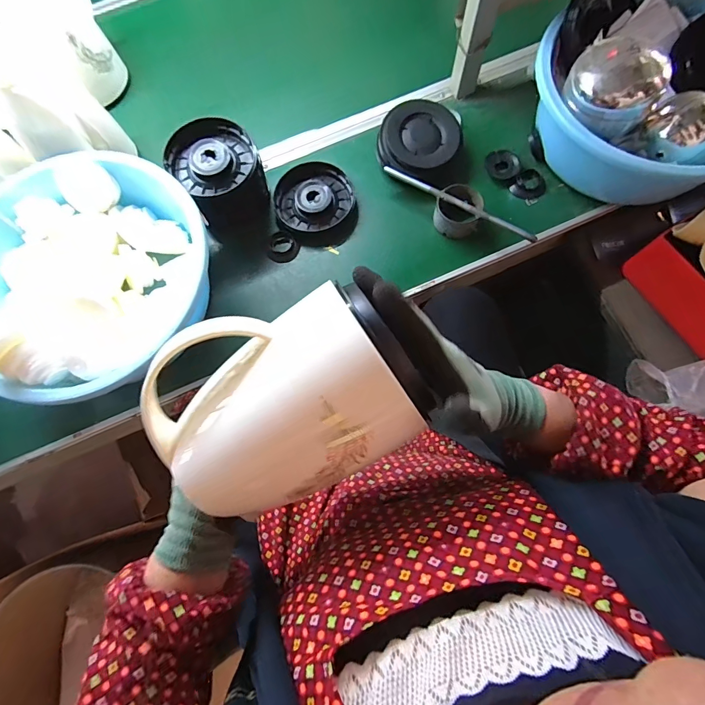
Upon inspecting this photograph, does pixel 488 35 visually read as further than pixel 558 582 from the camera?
Yes

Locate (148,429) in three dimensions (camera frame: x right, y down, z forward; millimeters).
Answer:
(-159, 60, 300)

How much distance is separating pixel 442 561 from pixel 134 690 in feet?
0.819

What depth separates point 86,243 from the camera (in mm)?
609

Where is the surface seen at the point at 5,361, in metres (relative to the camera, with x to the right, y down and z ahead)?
(-0.435, 0.011, 0.483)

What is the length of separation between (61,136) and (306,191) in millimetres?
382

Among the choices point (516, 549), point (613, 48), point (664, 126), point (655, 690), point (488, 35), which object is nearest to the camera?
point (655, 690)

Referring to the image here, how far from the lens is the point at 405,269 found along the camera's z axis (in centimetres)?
69.7

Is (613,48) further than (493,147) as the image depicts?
No

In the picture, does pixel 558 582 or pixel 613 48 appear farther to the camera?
pixel 613 48

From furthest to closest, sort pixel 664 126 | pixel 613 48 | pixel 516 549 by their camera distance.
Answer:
pixel 664 126, pixel 613 48, pixel 516 549

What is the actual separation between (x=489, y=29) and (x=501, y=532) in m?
0.782

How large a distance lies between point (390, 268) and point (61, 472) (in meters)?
1.324

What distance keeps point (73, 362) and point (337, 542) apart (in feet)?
1.373

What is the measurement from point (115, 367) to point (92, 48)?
0.633 metres

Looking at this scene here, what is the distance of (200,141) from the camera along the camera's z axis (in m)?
0.608

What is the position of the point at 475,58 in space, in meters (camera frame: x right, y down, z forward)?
(0.218, -0.522, 0.683)

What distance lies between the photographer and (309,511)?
516 mm

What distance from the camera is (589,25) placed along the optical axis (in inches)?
25.32

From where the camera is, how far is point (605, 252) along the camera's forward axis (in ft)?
2.568

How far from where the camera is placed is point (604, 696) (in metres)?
0.184

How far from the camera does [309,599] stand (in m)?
0.290

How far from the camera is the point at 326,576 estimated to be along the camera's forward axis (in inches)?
11.79
